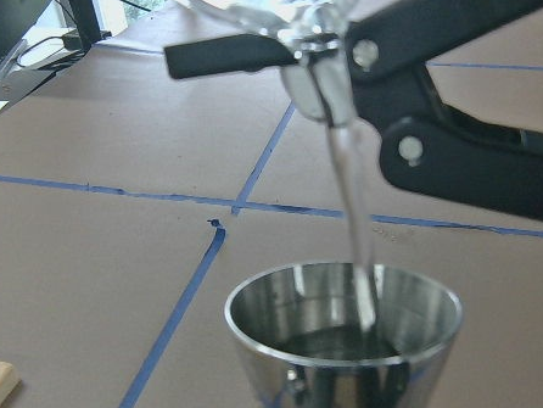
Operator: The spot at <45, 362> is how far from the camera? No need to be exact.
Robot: approximately 43 cm
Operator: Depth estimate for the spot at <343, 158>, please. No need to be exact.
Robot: approximately 15 cm
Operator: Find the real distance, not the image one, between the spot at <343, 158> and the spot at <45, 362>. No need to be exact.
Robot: approximately 36 cm
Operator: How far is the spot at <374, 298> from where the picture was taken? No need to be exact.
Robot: approximately 21 cm
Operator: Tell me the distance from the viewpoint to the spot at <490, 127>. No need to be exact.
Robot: approximately 12 cm
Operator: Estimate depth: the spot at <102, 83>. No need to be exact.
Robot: approximately 88 cm
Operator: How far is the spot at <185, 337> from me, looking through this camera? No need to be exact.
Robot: approximately 44 cm
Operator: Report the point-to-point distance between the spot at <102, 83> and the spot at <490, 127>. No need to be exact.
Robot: approximately 84 cm
